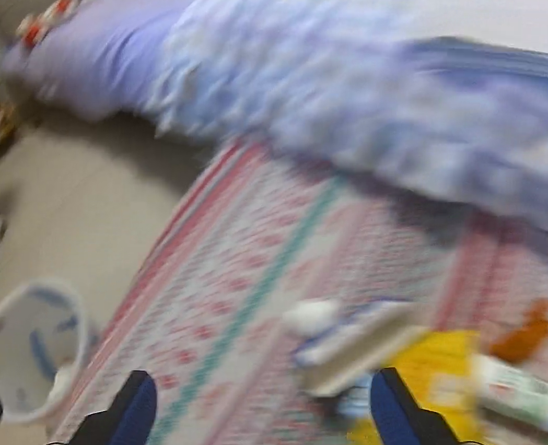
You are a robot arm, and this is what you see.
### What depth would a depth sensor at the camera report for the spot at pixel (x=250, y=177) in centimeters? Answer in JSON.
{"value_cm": 42.6}

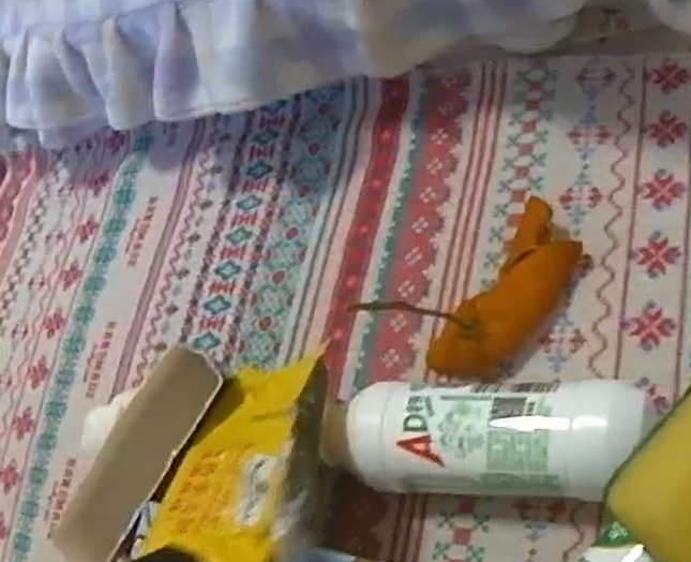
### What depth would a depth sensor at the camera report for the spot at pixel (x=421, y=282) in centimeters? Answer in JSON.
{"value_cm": 28.6}

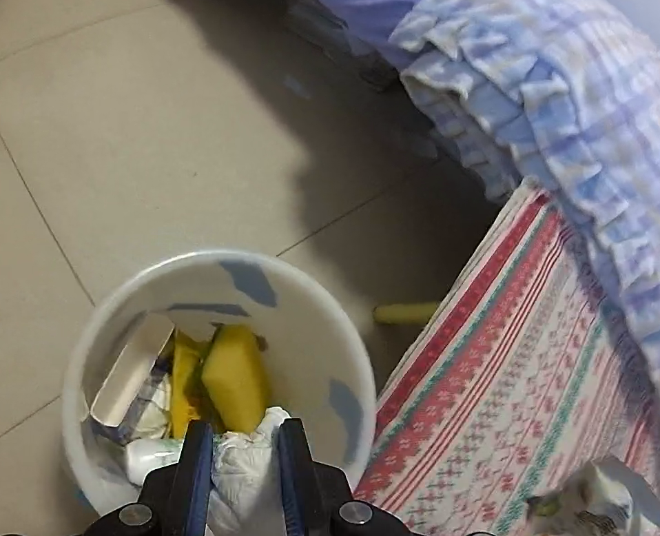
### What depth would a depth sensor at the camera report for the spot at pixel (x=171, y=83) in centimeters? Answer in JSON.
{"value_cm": 62.0}

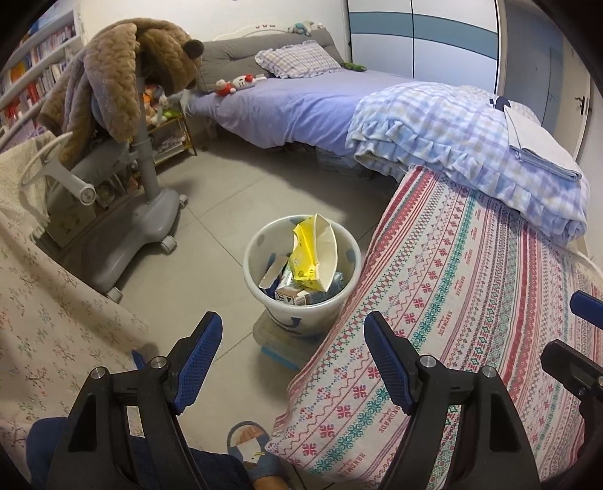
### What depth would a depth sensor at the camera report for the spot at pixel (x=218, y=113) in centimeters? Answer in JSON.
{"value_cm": 110.8}

